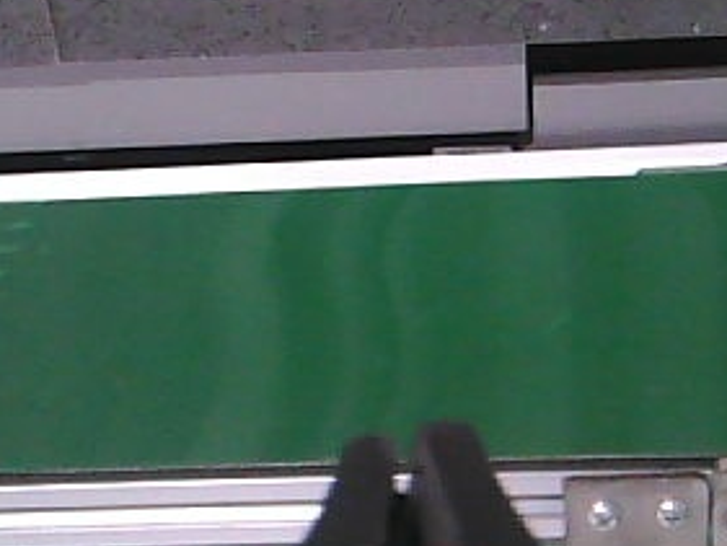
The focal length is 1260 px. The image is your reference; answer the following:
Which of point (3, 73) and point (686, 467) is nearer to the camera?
point (686, 467)

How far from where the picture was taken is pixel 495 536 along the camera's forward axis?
0.307ft

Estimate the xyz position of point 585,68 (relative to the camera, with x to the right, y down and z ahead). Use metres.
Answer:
(0.106, -0.097, 0.593)

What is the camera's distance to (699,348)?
1.095ft

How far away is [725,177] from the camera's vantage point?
412 mm

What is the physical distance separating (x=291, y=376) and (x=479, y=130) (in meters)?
0.295

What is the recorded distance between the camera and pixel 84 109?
2.026ft

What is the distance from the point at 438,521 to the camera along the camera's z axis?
9.6 cm

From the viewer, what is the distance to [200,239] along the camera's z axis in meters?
0.412

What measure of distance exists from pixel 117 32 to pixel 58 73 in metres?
0.043

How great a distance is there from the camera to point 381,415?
0.324 metres

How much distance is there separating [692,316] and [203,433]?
0.443ft

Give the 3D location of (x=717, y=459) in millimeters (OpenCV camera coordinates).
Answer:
(82, 43, 295)

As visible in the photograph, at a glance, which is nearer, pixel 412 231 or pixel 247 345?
pixel 247 345

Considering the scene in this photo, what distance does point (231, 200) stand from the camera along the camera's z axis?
0.433 m

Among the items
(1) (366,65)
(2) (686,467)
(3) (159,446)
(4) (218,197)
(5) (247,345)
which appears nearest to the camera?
(2) (686,467)

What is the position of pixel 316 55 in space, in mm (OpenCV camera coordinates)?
(-22, -102, 591)

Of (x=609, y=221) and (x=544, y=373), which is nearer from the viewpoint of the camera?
(x=544, y=373)

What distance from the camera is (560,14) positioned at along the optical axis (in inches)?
22.01

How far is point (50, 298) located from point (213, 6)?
225mm

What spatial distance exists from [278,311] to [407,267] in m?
0.043

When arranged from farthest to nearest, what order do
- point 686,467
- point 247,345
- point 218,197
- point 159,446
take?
point 218,197 > point 247,345 > point 159,446 > point 686,467

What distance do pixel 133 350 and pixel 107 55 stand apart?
26.5 centimetres
